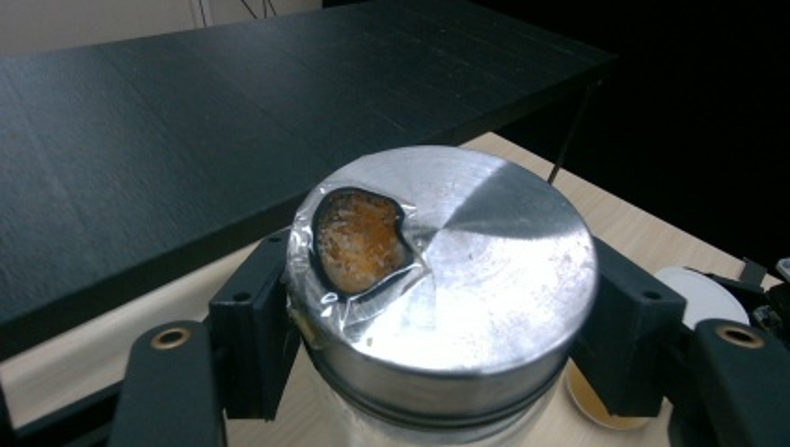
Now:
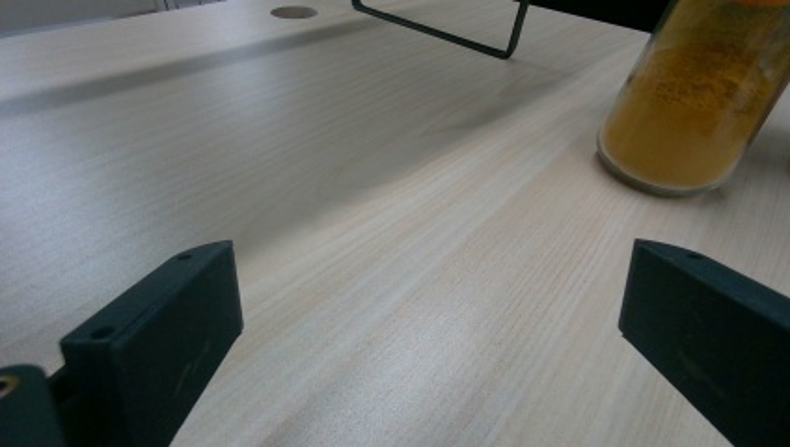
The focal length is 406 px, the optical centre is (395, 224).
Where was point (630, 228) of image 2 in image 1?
out of view
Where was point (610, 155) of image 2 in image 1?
[570, 386]
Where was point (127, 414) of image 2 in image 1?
on the gripper
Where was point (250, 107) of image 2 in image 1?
hidden
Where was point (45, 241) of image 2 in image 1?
out of view
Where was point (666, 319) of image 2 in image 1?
on the gripper
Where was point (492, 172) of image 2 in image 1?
hidden
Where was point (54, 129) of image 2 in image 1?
hidden
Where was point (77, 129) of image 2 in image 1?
hidden
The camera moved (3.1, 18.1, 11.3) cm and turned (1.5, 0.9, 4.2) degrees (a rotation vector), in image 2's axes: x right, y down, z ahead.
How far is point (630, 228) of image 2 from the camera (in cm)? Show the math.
Match in image 1: out of view, so can't triangulate
Depth by eye ≈ 21.1 cm
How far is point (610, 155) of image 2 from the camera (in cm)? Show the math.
Match in image 1: (570, 386)
Lens distortion: small
Without the rotation = (570, 386) rotated by (-1.5, -0.9, -4.2) degrees = (576, 384)
Shift in y = 384 - 155 = 229 px
Pixels from centre = 384 - 224 = 160 px
Depth = (focal length * move down - pixels from centre * move ahead) / shift = (406 * 18.1 - 160 * 11.3) / 229 = (7348.6 - 1808) / 229 = 5540.6 / 229 = 24.2 cm
